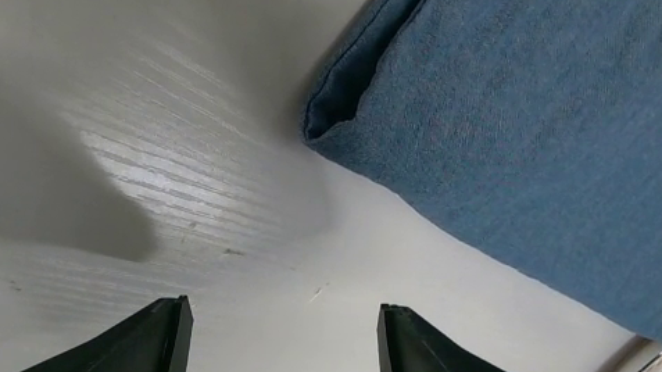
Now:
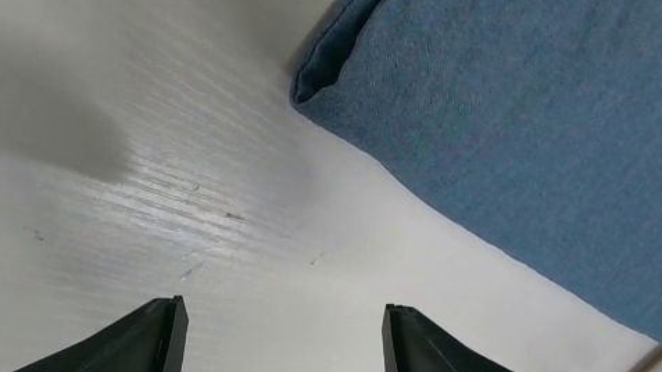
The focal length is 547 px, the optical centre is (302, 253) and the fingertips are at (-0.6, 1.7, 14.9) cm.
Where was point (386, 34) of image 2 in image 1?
[410, 59]
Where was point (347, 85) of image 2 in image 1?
[366, 119]
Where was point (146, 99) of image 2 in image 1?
[135, 135]
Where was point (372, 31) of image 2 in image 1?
[395, 57]
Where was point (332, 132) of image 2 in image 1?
[347, 168]
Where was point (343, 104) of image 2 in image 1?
[361, 140]
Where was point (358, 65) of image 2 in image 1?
[379, 97]
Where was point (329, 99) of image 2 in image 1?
[346, 135]
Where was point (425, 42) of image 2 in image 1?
[452, 66]
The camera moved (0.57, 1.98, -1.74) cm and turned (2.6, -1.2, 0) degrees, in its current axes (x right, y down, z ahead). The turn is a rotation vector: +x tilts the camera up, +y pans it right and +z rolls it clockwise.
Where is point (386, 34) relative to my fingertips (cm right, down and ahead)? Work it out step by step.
Match in image 1: (410, 59)
Lens distortion: small
Corrected for the turn = (410, 59) rotated by (-2.6, 1.2, 0) degrees = (420, 86)
Shift in y = 86 - 34 = 52 px
Pixels from centre = 86 - 253 = -167 px
Depth = (focal length * move down - pixels from centre * move ahead) / shift = (547 * 1.98 - (-167) * (-1.74)) / 52 = (1083.06 - 290.58) / 52 = 792.48 / 52 = 15.2 cm
Right of the camera = (x - centre x) * depth / focal length = (386 - 302) * 15.2 / 547 = 2.3 cm
Down from the camera = (y - centre y) * depth / focal length = (34 - 253) * 15.2 / 547 = -6.1 cm
From the fingertips = (right, down, depth) - fingertips = (2.3, -6.1, 15.2) - (-0.6, 1.7, 14.9) = (2.9, -7.8, 0.3) cm
Between the fingers? no
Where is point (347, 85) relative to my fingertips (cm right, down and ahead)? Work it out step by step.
Match in image 1: (366, 119)
Lens distortion: small
Corrected for the turn = (366, 119) rotated by (-2.6, 1.2, 0) degrees = (377, 145)
Shift in y = 145 - 85 = 60 px
Pixels from centre = 145 - 253 = -108 px
Depth = (focal length * move down - pixels from centre * move ahead) / shift = (547 * 1.98 - (-108) * (-1.74)) / 60 = (1083.06 - 187.92) / 60 = 895.14 / 60 = 14.9 cm
Right of the camera = (x - centre x) * depth / focal length = (347 - 302) * 14.9 / 547 = 1.2 cm
Down from the camera = (y - centre y) * depth / focal length = (85 - 253) * 14.9 / 547 = -4.6 cm
From the fingertips = (right, down, depth) - fingertips = (1.2, -4.6, 14.9) - (-0.6, 1.7, 14.9) = (1.8, -6.3, 0.0) cm
Between the fingers? no
